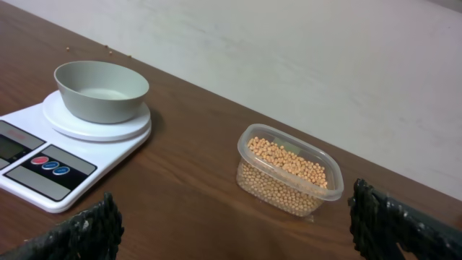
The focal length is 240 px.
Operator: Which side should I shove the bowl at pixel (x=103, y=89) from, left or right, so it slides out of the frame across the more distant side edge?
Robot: Left
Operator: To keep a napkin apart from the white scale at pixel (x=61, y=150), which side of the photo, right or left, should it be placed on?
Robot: Right
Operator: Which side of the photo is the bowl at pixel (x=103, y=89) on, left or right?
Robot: Left
